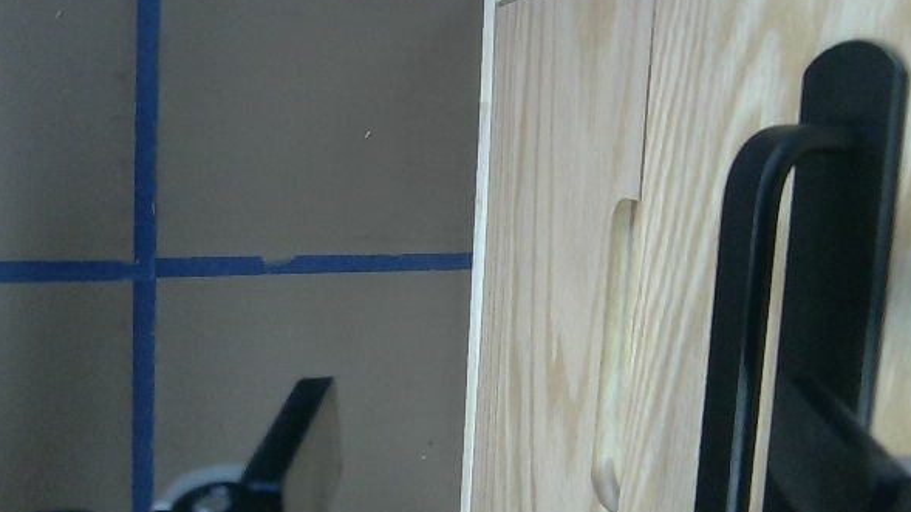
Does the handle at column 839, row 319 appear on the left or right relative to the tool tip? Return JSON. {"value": "right"}
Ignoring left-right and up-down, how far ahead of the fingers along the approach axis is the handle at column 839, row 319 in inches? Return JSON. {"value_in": 0.6}
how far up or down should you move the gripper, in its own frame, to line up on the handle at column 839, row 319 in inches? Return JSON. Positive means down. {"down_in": -0.5}
